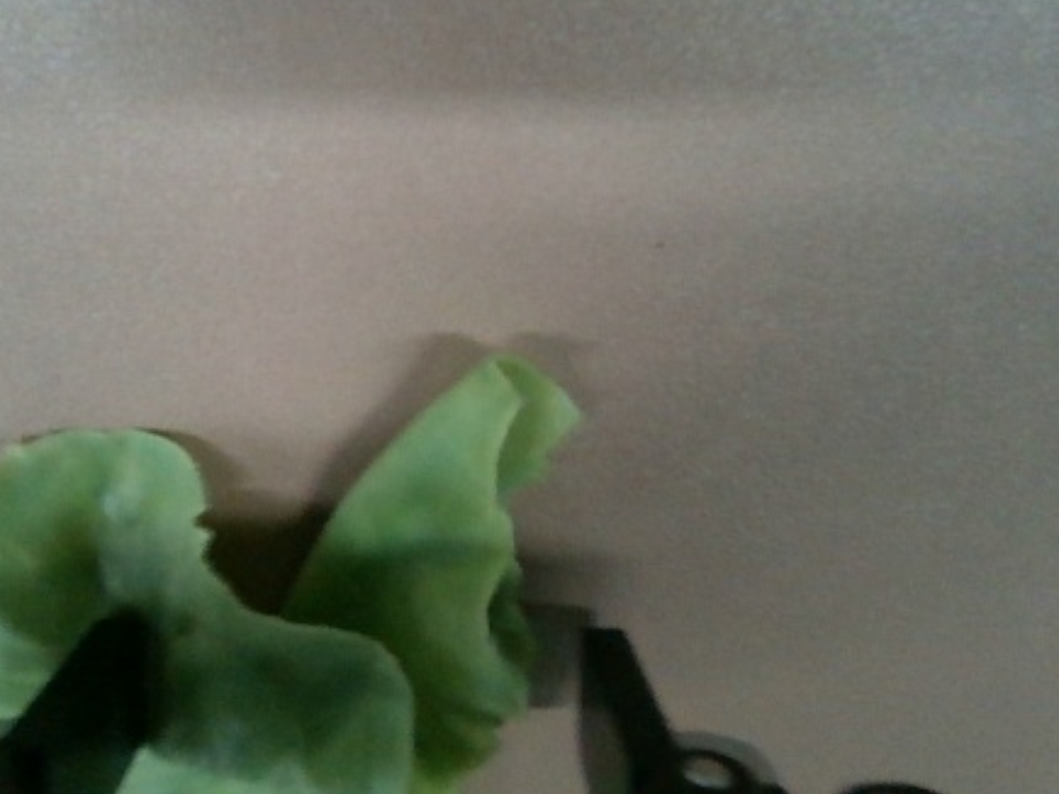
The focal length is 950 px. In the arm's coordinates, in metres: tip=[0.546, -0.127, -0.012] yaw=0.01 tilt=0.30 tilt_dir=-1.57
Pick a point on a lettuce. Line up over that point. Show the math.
Lettuce: pixel (239, 709)
Spot straight below the gripper: (359, 688)
Gap right in the picture ≈ -0.015 m
Gap up in the picture ≈ 0.021 m, ignoring height (the point only appears below the landing spot because of the viewpoint)
Picture right, in the arm's axes = (cos(yaw), sin(yaw)) = (cos(0.01), sin(0.01)) = (1.000, 0.010)
Picture up, in the arm's axes = (-sin(yaw), cos(yaw)) = (-0.010, 1.000)
Move = gap right * picture right + gap up * picture up = -0.015 * (1.000, 0.010) + 0.021 * (-0.010, 1.000) = (-0.015, 0.021) m
Target = tip + move = (0.546, -0.127) + (-0.015, 0.021) = (0.531, -0.106) m
Distance to move = sqrt((-0.015)^2 + 0.021^2) = 0.026 m
Lined up before moving (within 0.02 m)? 0.026 >= 0.02, so no
